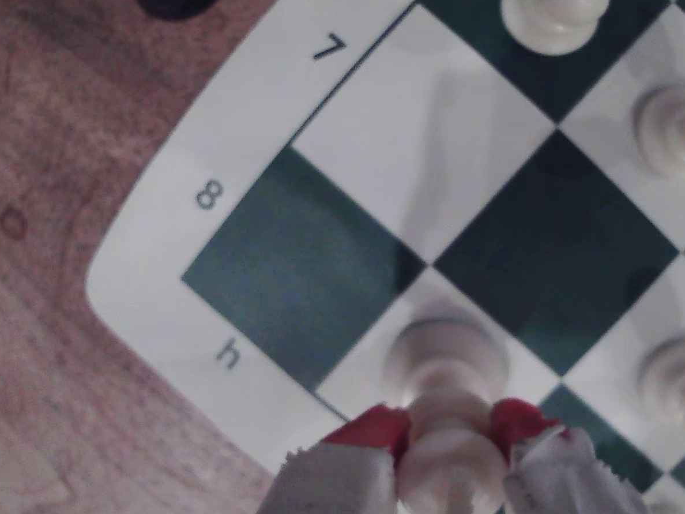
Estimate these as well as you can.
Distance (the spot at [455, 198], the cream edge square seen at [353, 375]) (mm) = 42
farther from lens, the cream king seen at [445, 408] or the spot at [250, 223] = spot at [250, 223]
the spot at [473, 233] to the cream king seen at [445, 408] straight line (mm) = 37
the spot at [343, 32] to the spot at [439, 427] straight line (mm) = 75
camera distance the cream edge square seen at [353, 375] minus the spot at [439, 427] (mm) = 36
